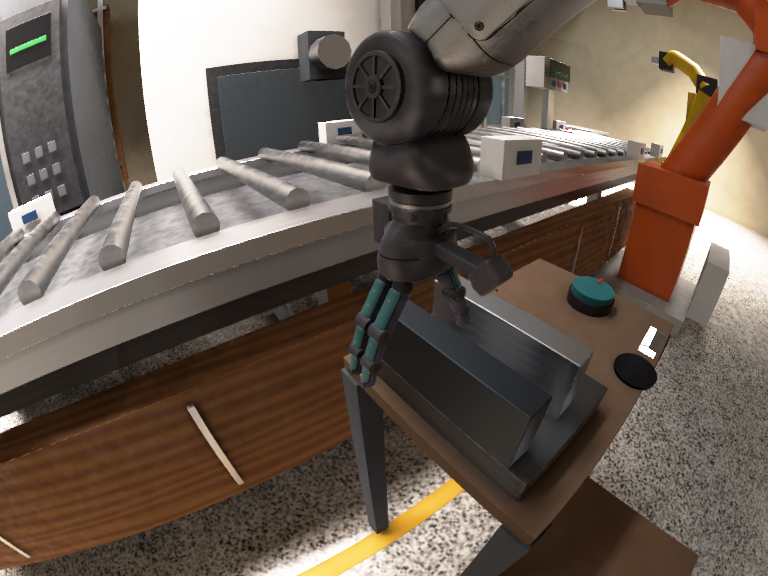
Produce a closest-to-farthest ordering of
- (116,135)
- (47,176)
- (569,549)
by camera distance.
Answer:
(569,549)
(47,176)
(116,135)

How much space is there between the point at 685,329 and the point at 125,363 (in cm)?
293.5

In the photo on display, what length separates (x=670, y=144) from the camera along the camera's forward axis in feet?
15.54

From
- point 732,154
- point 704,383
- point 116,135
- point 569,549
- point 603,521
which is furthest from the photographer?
point 732,154

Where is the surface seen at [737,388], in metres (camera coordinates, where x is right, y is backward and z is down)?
(2.133, -1.211, 0.606)

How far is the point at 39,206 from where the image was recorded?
1058 millimetres

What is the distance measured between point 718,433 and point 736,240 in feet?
15.02

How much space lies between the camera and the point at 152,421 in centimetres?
61.5

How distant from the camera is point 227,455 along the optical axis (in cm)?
78.7

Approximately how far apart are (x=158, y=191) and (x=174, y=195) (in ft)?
0.33

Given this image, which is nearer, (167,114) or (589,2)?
(589,2)

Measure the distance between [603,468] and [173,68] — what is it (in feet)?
9.78

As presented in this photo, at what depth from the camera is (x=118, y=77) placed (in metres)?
2.80

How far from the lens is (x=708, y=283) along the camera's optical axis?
57.26 inches

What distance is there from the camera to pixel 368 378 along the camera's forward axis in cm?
21.8

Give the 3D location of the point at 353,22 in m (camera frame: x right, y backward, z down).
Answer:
(-0.221, -1.964, -1.925)

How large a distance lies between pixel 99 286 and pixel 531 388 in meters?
0.77

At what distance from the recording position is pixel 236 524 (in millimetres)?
951

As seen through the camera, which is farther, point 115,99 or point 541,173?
point 115,99

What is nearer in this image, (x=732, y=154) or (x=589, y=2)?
(x=589, y=2)

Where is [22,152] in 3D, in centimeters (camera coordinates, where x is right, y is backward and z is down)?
(-194.8, -99.4, -73.0)

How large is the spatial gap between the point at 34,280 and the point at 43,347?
0.15 m

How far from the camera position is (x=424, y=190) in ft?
0.58
